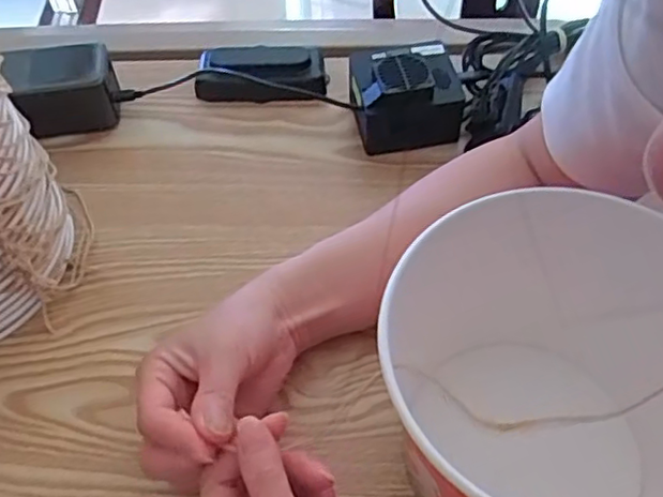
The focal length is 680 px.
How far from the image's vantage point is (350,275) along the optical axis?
1.322 feet

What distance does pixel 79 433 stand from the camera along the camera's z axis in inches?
15.62

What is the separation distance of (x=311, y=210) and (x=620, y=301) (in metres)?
0.217

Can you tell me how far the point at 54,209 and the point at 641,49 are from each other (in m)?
0.357

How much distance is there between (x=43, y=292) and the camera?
0.430m

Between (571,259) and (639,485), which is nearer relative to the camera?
(639,485)

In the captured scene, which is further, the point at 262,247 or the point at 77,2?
the point at 77,2

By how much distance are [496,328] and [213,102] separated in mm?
298

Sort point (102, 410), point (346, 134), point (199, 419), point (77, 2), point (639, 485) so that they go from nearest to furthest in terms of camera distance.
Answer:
1. point (199, 419)
2. point (639, 485)
3. point (102, 410)
4. point (346, 134)
5. point (77, 2)

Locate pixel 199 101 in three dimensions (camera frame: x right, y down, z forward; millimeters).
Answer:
(-109, -122, 562)

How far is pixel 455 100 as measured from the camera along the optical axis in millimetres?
504

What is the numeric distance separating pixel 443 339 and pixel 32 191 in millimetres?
263

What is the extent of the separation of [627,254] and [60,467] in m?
0.357

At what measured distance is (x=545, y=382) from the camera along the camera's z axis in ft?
1.340

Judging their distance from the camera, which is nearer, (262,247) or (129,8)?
(262,247)

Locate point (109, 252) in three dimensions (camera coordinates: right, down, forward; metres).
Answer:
(-0.155, 0.003, 0.474)

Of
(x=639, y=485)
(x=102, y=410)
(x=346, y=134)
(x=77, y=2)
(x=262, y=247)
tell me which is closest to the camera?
(x=639, y=485)

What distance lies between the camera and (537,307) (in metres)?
0.421

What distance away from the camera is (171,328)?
0.440 metres

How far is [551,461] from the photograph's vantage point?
385mm

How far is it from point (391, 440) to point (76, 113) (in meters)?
0.346

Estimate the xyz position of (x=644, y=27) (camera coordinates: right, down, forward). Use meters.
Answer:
(0.146, -0.104, 0.318)

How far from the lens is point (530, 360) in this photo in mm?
414
